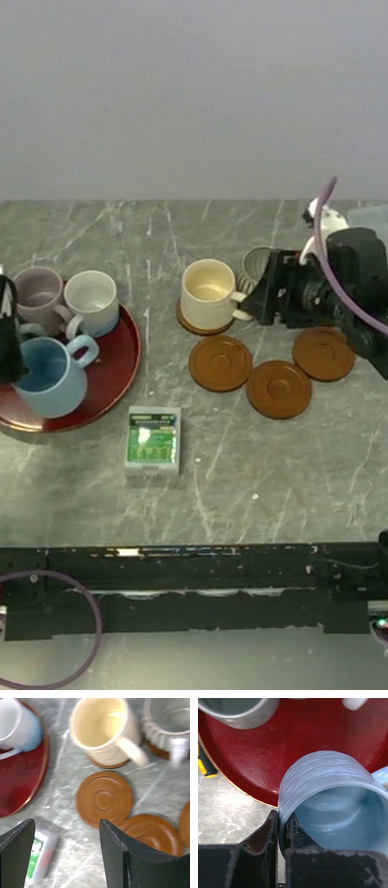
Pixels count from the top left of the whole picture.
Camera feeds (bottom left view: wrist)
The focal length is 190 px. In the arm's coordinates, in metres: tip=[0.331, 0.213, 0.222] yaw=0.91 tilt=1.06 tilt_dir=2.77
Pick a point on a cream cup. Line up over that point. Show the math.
Cream cup: pixel (101, 728)
Going straight down, the gripper lands at: (123, 822)
Offset right in the picture ≈ -0.029 m
Offset up in the picture ≈ 0.171 m
Picture right, in the arm's axes = (cos(yaw), sin(yaw)) = (cos(0.91), sin(0.91)) = (0.614, 0.790)
Picture up, in the arm's axes = (-sin(yaw), cos(yaw)) = (-0.790, 0.614)
Move = offset right · picture right + offset up · picture up = -0.029 · (0.614, 0.790) + 0.171 · (-0.790, 0.614) = (-0.153, 0.082) m
Goal = tip + move = (0.331, 0.213) + (-0.153, 0.082) = (0.178, 0.295) m
Distance to move = √((-0.153)² + 0.082²) = 0.174 m
Lined up before moving (within 0.02 m)? 0.174 ≥ 0.02, so no
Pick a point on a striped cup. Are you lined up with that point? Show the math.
Striped cup: pixel (184, 721)
Going straight down, the gripper lands at: (123, 822)
Offset right in the picture ≈ 0.103 m
Offset up in the picture ≈ 0.160 m
Picture right, in the arm's axes = (cos(yaw), sin(yaw)) = (cos(0.91), sin(0.91)) = (0.614, 0.790)
Picture up, in the arm's axes = (-sin(yaw), cos(yaw)) = (-0.790, 0.614)
Move = offset right · picture right + offset up · picture up = 0.103 · (0.614, 0.790) + 0.160 · (-0.790, 0.614) = (-0.063, 0.180) m
Goal = tip + move = (0.331, 0.213) + (-0.063, 0.180) = (0.268, 0.393) m
Distance to move = √((-0.063)² + 0.180²) = 0.191 m
Lined up (within 0.02 m)? 0.191 ≥ 0.02, so no
